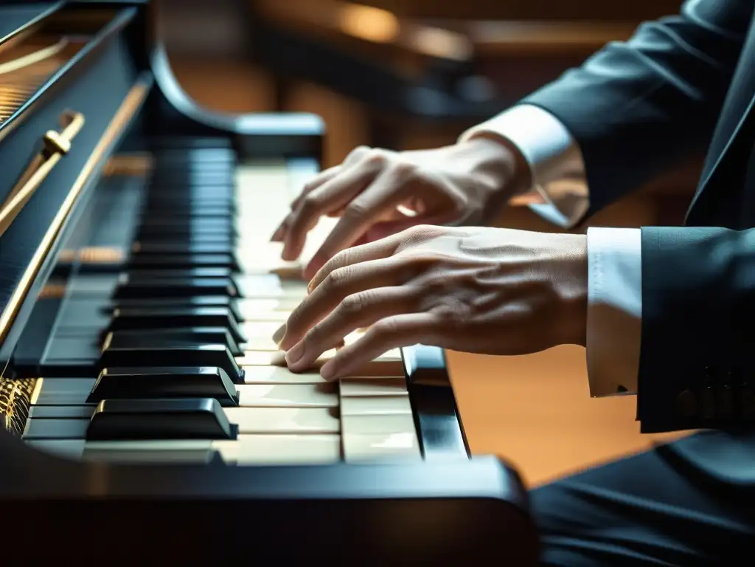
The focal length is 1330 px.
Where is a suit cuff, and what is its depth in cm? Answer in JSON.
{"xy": [614, 309], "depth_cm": 87.6}
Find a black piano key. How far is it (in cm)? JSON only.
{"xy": [164, 385], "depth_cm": 84.0}
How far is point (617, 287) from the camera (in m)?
0.879
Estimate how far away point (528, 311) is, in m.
0.866
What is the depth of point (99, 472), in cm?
69.1
